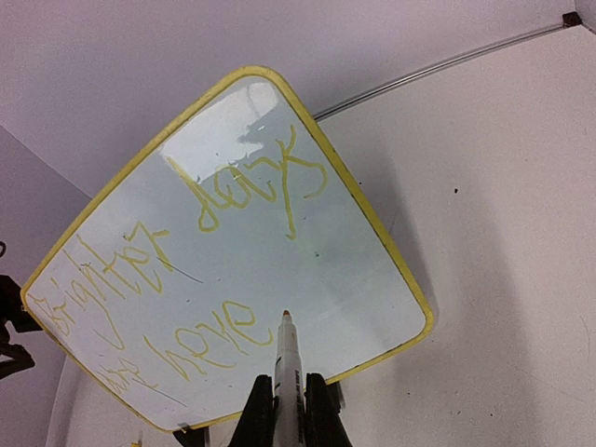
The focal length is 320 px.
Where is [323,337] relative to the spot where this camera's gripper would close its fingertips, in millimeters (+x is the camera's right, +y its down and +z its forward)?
(19, 24, 112)

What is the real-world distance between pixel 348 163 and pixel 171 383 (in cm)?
31.6

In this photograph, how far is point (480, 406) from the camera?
0.169 m

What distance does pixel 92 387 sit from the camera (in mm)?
450

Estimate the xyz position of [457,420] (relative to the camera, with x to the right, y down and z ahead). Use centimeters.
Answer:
(11.4, 13.5, 17.2)

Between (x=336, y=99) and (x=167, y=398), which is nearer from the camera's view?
(x=167, y=398)

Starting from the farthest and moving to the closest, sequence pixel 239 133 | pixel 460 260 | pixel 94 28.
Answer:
pixel 94 28 > pixel 460 260 > pixel 239 133

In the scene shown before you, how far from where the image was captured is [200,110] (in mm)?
141

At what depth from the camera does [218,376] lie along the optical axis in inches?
8.97

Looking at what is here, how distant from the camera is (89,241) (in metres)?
0.175

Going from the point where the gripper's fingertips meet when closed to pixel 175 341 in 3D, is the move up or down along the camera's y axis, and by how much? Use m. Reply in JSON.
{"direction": "down", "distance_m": 0.033}

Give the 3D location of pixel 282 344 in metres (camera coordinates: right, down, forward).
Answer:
(-0.004, 0.047, 0.121)

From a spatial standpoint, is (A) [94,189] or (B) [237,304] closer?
(B) [237,304]

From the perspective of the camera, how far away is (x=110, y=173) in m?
0.697

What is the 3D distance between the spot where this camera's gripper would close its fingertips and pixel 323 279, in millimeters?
92

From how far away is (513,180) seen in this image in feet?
0.808

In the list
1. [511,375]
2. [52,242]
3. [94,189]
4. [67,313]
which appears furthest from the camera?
[94,189]

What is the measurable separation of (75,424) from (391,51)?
84.0cm

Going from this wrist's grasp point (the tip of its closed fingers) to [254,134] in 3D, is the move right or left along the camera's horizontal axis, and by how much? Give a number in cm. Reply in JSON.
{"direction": "left", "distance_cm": 2.0}

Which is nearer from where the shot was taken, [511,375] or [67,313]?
[511,375]

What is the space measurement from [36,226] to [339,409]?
802 millimetres

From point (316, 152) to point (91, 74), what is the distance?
578 millimetres

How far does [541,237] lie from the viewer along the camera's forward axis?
0.671 ft

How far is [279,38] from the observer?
0.434 m

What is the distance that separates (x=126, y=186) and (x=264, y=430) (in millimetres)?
143

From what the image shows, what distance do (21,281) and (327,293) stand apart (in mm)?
752

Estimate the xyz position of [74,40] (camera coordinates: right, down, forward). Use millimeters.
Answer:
(-398, -337, 425)
